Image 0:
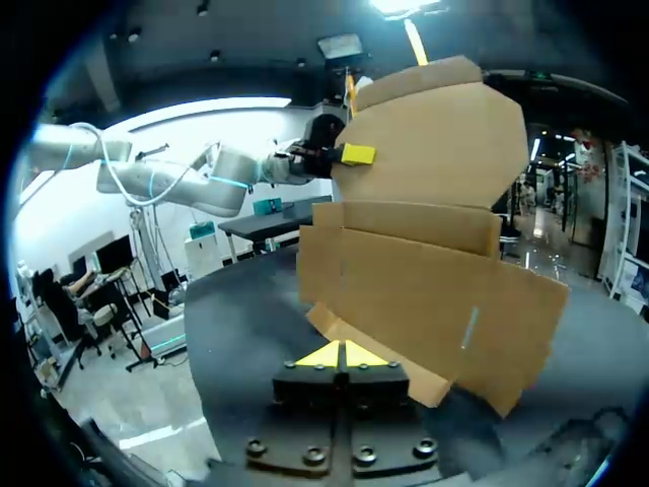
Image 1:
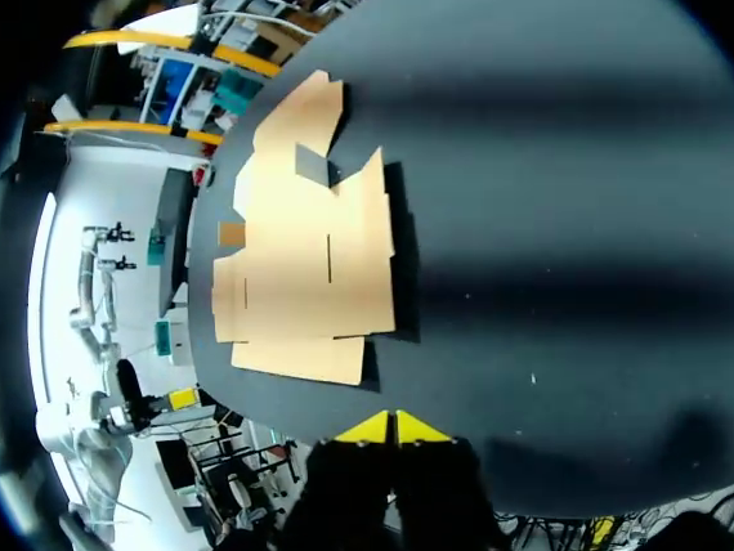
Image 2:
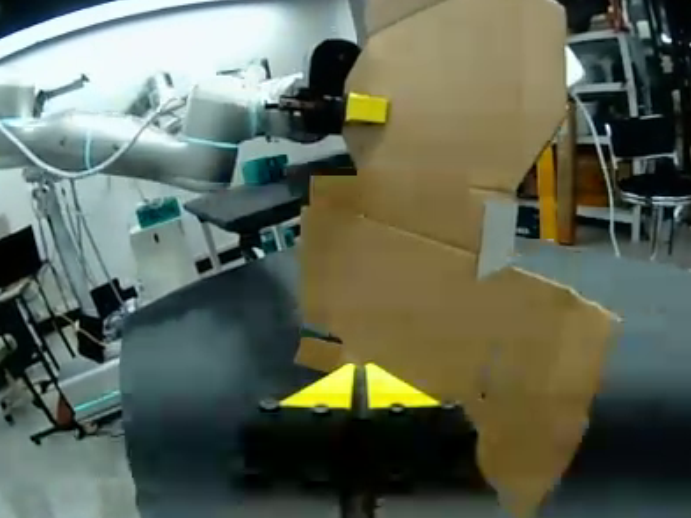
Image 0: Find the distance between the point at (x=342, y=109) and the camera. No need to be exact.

approx. 129 inches

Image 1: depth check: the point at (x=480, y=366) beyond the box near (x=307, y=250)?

no

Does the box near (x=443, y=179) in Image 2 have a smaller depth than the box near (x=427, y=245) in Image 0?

no

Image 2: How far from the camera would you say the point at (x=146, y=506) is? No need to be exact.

approx. 9 inches

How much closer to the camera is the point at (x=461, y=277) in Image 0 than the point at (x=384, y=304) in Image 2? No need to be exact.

6 inches

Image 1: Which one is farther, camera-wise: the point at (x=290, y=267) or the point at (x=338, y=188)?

the point at (x=290, y=267)

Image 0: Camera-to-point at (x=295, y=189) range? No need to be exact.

approx. 131 inches

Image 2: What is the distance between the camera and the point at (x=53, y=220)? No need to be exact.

approx. 52 inches

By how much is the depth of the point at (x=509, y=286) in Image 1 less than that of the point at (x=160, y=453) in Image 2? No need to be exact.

7 inches

